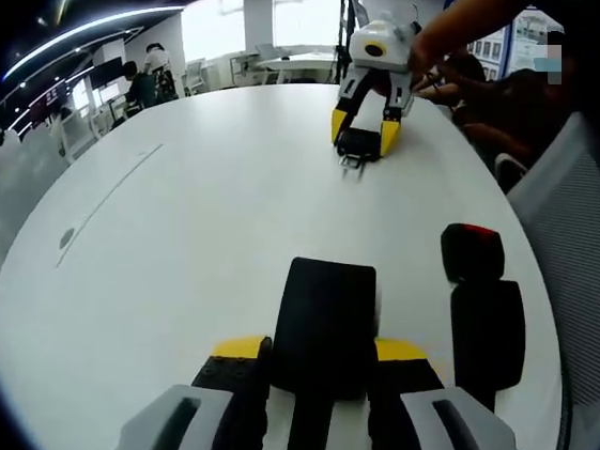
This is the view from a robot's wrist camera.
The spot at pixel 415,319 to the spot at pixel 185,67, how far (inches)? 166.4 in.
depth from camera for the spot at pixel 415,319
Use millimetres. 134 mm.
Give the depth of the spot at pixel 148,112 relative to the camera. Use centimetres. 69.6 cm.
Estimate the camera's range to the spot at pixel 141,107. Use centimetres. 185.9 cm.
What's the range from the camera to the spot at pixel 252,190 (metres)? 0.243 m.
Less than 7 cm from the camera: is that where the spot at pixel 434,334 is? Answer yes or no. No.
